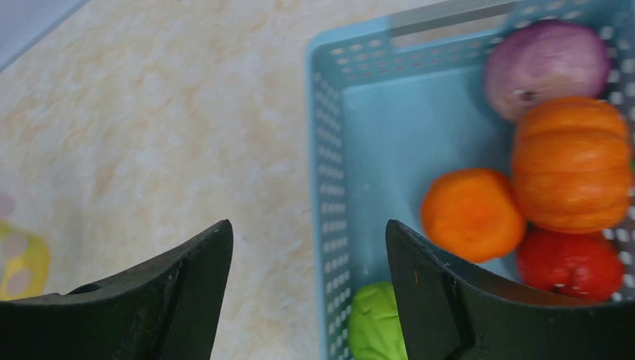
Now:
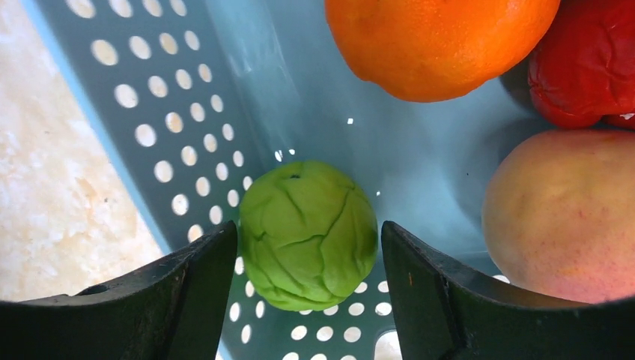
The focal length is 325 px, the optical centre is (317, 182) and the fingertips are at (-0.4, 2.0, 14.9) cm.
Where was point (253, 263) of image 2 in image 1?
[357, 329]
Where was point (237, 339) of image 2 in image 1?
out of view
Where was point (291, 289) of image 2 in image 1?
[380, 348]
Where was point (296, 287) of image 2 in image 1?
[383, 347]
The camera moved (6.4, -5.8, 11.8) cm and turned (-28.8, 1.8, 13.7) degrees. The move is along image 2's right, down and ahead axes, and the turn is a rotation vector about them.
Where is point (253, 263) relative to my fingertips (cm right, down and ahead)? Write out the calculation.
Same point in image 1: (357, 329)
Lens distortion: small
Without the rotation = (357, 329) rotated by (28.8, -1.8, -13.7) degrees = (356, 147)
Shift in y = 147 - 263 = -116 px
Pixels from centre = 147 - 182 = -35 px
Depth = (focal length * move down - pixels from centre * move ahead) / shift = (325 * (-5.8) - (-35) * 11.8) / (-116) = (-1885 - (-413)) / (-116) = -1472 / (-116) = 12.7 cm
Right of the camera = (x - centre x) * depth / focal length = (253 - 317) * 12.7 / 325 = -2.5 cm
Down from the camera = (y - centre y) * depth / focal length = (263 - 182) * 12.7 / 325 = 3.2 cm
Offset = (right, down, depth) - fingertips = (-2.5, 3.2, 12.7) - (-0.4, 2.0, 14.9) = (-2.1, 1.2, -2.2) cm
Between the fingers? maybe
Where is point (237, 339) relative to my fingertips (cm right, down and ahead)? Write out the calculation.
Same point in image 1: out of view, so can't triangulate
Depth by eye ≈ 14.7 cm
Right of the camera = (x - centre x) * depth / focal length = (237 - 317) * 14.7 / 325 = -3.6 cm
Down from the camera = (y - centre y) * depth / focal length = (339 - 182) * 14.7 / 325 = 7.1 cm
Offset = (right, down, depth) - fingertips = (-3.6, 7.1, 14.7) - (-0.4, 2.0, 14.9) = (-3.2, 5.1, -0.2) cm
Between the fingers? no
